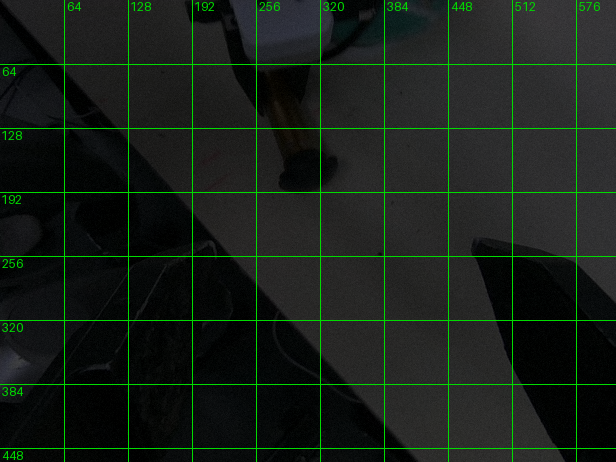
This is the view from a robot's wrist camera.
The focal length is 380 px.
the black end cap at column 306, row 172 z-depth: 26 cm
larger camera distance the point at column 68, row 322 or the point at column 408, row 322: The point at column 68, row 322
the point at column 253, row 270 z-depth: 27 cm
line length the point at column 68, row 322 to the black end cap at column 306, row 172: 25 cm
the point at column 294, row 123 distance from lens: 27 cm
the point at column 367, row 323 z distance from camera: 27 cm
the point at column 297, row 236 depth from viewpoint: 28 cm
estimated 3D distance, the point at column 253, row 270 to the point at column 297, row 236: 4 cm
